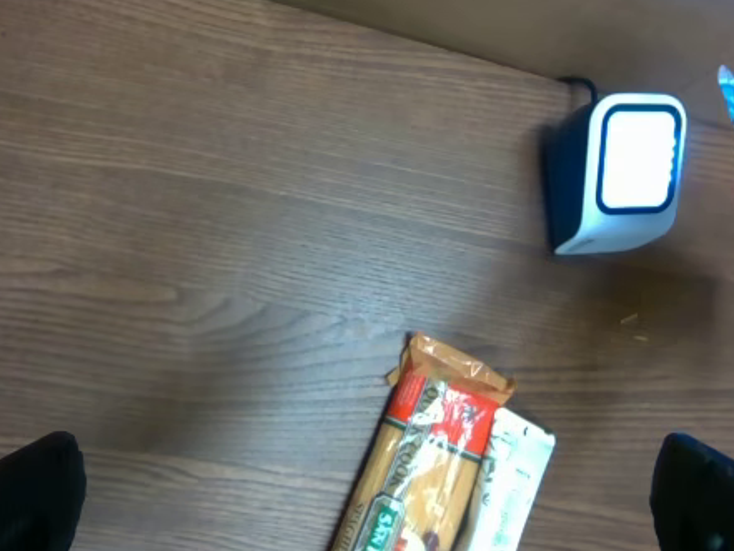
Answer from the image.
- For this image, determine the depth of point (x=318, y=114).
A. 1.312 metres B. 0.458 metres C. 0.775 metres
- B
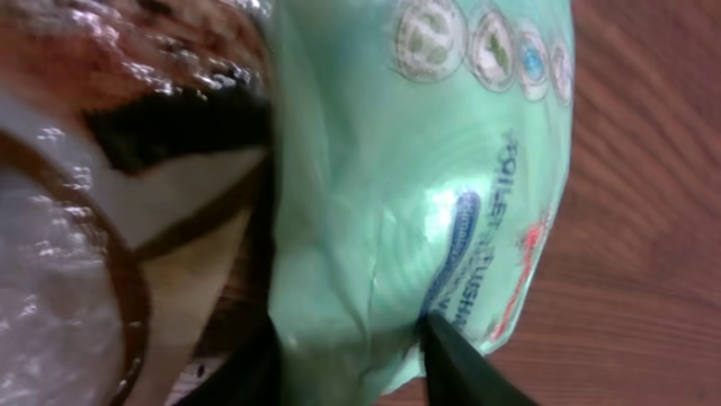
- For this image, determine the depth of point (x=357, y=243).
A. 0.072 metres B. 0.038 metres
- A
